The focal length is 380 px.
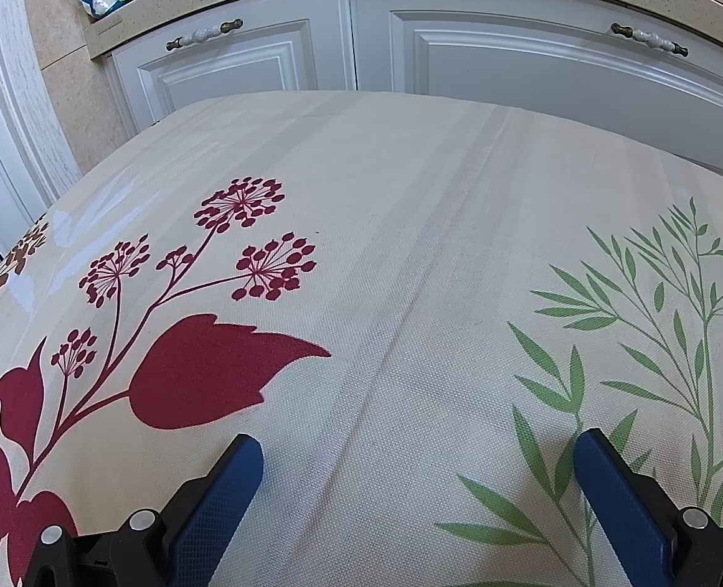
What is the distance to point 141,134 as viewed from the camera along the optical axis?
0.361 m

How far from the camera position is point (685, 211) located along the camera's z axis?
0.170 metres

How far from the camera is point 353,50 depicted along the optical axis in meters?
0.434

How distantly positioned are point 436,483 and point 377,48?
19.79 inches

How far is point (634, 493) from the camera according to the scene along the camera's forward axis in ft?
0.196

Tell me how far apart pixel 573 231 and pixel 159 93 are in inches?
23.92

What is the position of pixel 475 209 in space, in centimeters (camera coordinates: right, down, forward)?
(5.5, -4.2, 17.9)

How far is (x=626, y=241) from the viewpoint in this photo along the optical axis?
0.155m

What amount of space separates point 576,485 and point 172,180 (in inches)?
11.72

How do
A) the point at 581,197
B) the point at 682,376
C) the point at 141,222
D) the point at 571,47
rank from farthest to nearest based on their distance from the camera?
the point at 571,47
the point at 141,222
the point at 581,197
the point at 682,376

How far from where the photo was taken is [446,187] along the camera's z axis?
19.5 centimetres

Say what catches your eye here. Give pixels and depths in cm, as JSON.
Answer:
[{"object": "tablecloth", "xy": [411, 287], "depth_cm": 14.8}]

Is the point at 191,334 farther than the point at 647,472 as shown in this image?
Yes

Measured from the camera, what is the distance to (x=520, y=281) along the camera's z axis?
5.69 inches

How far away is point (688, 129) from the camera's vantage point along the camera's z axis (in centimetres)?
38.2

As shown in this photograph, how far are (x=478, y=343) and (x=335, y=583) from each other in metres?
0.091

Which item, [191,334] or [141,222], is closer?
[191,334]

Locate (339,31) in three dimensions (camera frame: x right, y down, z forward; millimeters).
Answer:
(-42, -338, 408)
